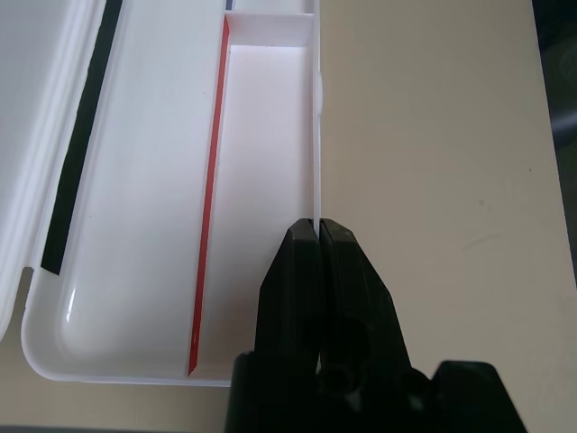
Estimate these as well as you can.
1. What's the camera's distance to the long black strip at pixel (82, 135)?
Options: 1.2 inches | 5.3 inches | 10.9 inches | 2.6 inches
5.3 inches
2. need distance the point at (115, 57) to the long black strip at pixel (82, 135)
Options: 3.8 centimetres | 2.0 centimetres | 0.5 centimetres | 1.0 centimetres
3.8 centimetres
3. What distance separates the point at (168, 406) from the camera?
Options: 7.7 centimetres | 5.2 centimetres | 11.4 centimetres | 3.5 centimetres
11.4 centimetres
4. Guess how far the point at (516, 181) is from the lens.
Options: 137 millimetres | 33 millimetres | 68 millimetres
137 millimetres
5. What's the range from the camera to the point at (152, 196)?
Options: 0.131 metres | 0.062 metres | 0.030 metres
0.131 metres
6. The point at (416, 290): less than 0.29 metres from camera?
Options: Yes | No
Yes
